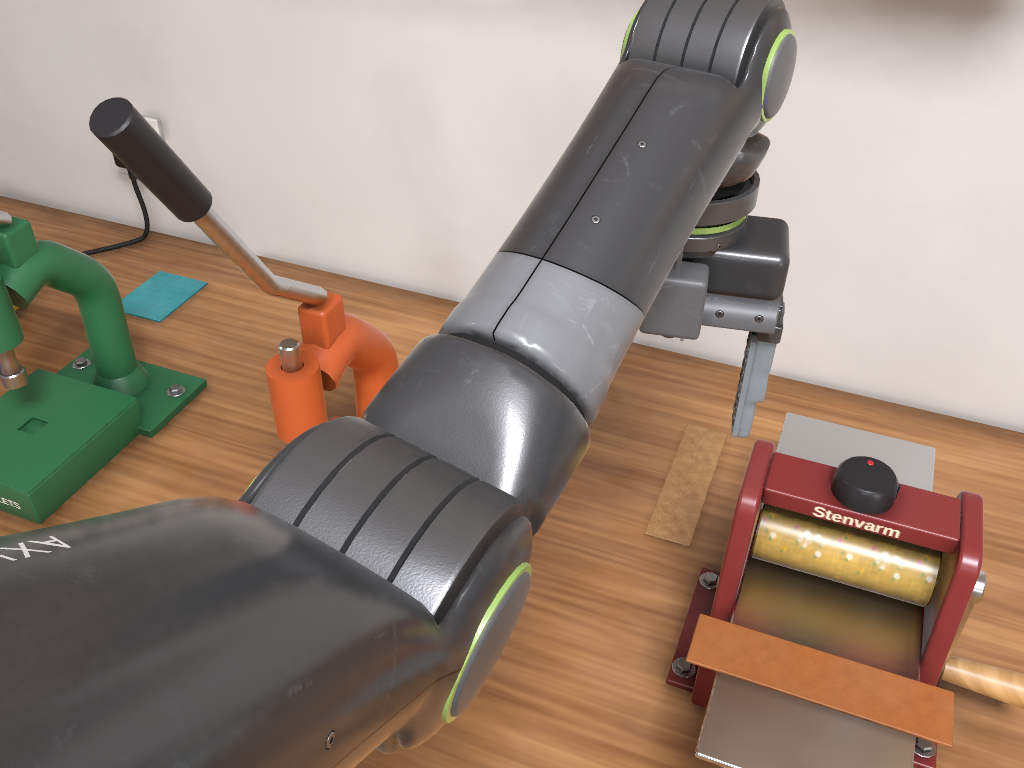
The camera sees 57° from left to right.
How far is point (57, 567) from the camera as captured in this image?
6.46 inches

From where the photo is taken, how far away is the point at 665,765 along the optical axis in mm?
655

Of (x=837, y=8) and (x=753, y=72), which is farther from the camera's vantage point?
(x=837, y=8)

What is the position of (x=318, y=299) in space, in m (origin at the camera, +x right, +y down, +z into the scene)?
(-0.141, -0.061, 0.689)

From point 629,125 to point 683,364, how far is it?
2.116 feet

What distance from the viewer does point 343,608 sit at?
221 millimetres

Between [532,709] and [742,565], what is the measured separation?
0.624ft

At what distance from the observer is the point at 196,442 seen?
914 mm

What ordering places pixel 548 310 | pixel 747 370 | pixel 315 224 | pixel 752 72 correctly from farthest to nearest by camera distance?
pixel 315 224 > pixel 747 370 > pixel 752 72 > pixel 548 310

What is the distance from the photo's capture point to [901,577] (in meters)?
0.615

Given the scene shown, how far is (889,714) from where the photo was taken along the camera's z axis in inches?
22.56

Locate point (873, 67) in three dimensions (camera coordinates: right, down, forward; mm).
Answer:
(306, -268, 801)

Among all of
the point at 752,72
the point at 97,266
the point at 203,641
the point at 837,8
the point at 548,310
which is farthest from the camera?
the point at 97,266

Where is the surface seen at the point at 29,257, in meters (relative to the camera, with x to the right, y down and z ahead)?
(-0.410, -0.107, 0.805)

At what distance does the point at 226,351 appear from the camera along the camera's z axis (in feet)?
3.385

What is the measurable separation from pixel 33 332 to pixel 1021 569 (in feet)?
3.343

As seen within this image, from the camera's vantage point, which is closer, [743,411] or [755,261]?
[755,261]

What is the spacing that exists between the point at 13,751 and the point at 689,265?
0.410 meters

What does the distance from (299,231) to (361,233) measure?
8.8cm

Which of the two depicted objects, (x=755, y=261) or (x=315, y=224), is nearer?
(x=755, y=261)

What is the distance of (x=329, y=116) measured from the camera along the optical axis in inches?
40.85

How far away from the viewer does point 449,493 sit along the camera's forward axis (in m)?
0.305

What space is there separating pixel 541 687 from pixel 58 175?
969 mm
